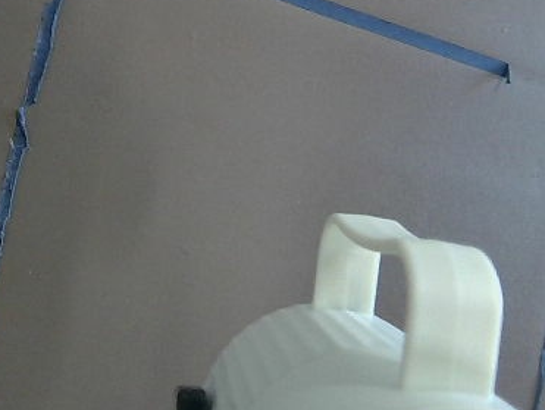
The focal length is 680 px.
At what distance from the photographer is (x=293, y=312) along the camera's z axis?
9.69 inches

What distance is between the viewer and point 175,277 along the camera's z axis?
401 mm

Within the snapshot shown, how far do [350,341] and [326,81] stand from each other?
0.792 feet

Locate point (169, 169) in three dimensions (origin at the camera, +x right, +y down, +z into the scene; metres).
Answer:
(-0.060, -0.020, 0.393)

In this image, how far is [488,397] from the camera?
0.640ft

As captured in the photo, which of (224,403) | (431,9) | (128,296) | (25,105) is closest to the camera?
(224,403)

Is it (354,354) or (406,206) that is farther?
(406,206)

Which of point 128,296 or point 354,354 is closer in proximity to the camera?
point 354,354

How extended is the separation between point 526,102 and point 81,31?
0.311 meters

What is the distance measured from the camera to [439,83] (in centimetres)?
46.5

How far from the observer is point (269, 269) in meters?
0.426

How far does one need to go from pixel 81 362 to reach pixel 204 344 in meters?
0.074

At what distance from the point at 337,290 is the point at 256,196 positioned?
0.581ft

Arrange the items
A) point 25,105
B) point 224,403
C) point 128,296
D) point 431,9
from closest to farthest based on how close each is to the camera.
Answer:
point 224,403, point 25,105, point 128,296, point 431,9

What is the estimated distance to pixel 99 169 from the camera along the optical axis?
376 millimetres

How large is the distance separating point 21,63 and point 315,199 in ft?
0.638

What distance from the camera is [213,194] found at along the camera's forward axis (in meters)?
0.406

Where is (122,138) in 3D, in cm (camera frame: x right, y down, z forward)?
(-8.5, -3.7, 37.9)

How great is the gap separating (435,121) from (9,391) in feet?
1.027

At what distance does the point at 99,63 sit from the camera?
1.213 ft

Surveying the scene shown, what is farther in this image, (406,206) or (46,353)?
(406,206)

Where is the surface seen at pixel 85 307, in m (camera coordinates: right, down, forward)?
(-0.105, 0.058, 0.380)

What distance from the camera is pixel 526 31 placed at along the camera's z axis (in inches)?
19.32
